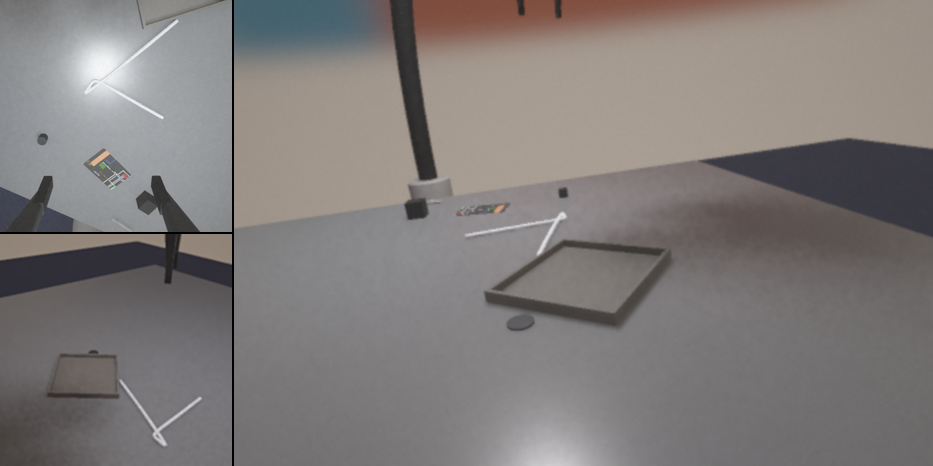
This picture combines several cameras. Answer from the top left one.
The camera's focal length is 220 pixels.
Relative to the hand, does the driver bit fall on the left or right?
Right.

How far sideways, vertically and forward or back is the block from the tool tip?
8.8 cm right / 23.9 cm down / 25.3 cm forward.

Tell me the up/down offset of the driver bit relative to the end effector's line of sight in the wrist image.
32.0 cm down.

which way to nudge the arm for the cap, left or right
Left.

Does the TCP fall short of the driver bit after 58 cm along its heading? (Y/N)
N.

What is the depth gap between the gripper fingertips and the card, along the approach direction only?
27.5 cm.

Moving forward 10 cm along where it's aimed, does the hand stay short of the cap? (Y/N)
Y.

